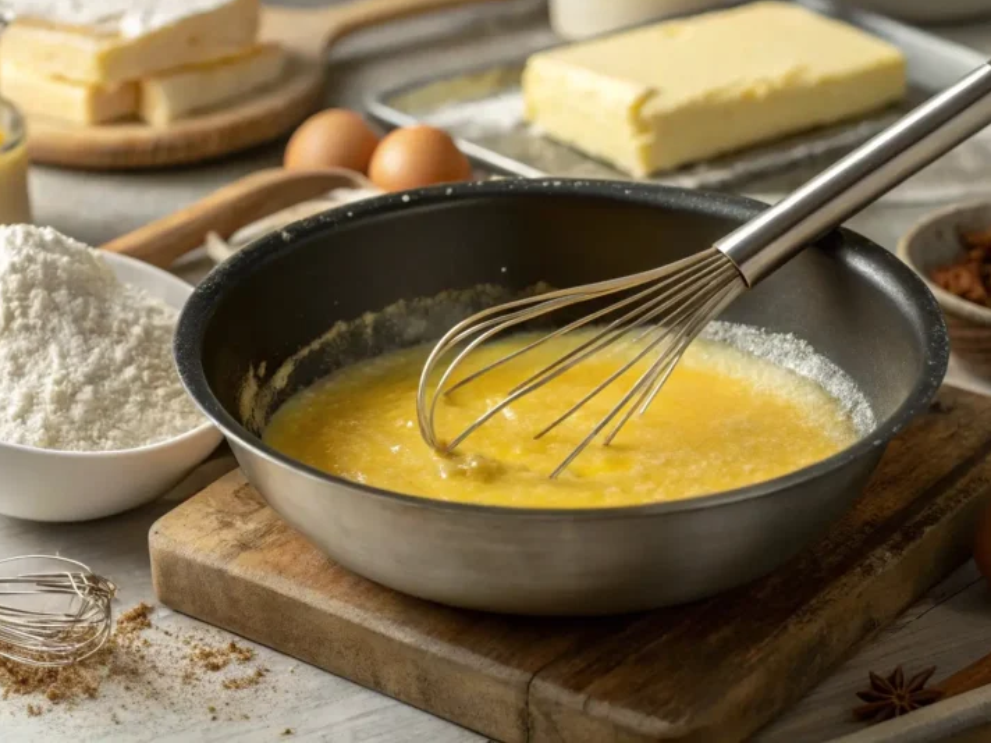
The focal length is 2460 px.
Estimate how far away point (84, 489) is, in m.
0.917
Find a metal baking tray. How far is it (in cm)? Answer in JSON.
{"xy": [746, 169], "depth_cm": 122.9}
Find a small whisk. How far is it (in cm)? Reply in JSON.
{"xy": [718, 266], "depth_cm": 89.6}
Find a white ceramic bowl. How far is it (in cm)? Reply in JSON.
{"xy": [38, 465], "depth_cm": 90.5}
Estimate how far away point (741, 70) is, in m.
1.245
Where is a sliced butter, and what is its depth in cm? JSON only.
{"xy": [707, 86], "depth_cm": 122.3}
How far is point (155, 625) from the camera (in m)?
0.891
